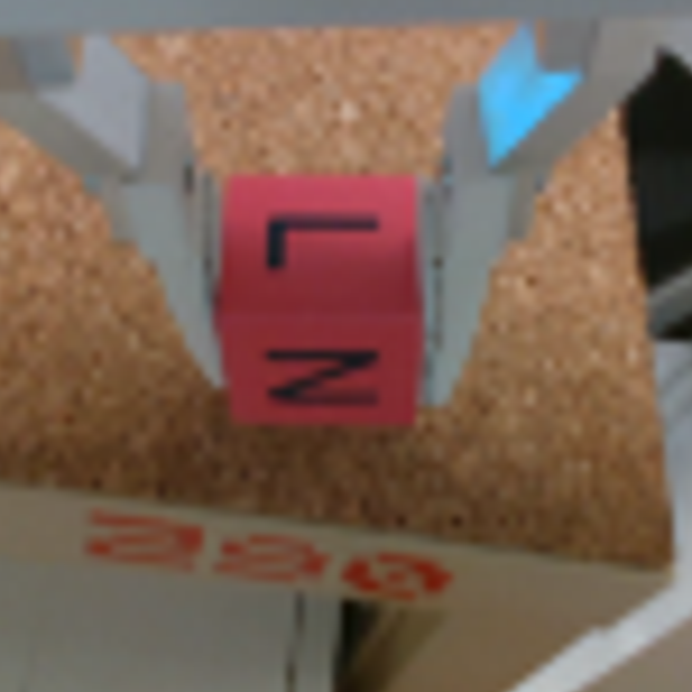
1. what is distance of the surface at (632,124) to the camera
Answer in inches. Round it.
36 inches
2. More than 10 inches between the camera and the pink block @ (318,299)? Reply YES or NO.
NO
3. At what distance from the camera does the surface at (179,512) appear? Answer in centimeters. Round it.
20 centimeters
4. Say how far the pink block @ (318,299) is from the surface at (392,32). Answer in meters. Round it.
0.13 meters
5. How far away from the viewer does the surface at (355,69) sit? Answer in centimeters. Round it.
27 centimeters
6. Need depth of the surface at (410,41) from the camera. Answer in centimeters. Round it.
28 centimeters
